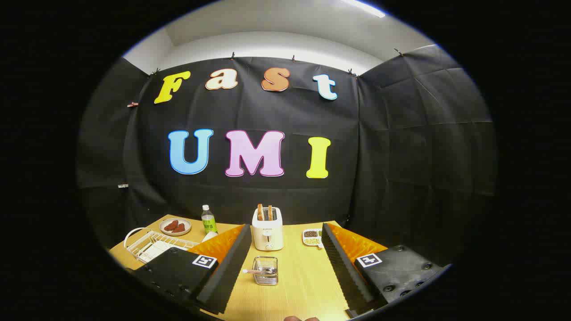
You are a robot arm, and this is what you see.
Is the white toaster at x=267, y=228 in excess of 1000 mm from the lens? No
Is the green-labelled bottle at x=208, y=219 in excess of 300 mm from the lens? Yes
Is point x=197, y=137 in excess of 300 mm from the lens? Yes
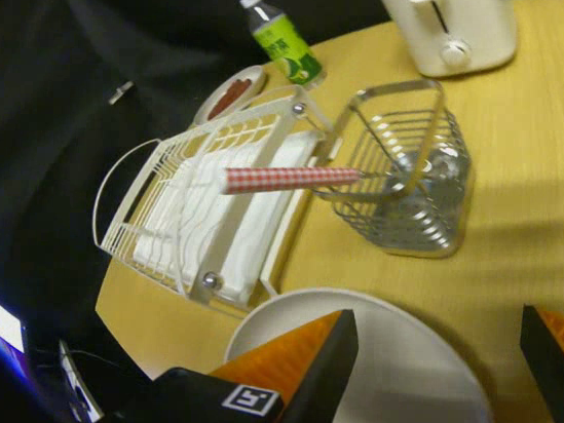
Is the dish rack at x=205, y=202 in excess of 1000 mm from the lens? No
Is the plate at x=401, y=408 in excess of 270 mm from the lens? No
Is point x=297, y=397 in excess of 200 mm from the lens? No
